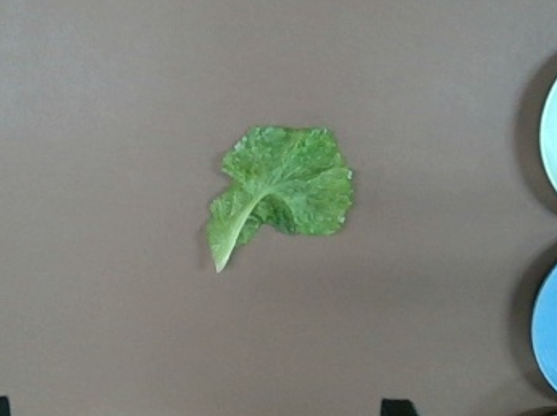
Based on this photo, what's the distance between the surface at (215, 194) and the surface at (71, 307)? 188 mm
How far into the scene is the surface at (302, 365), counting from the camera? 669 mm
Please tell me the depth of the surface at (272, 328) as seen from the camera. 660 mm
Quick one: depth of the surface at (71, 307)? 632 mm
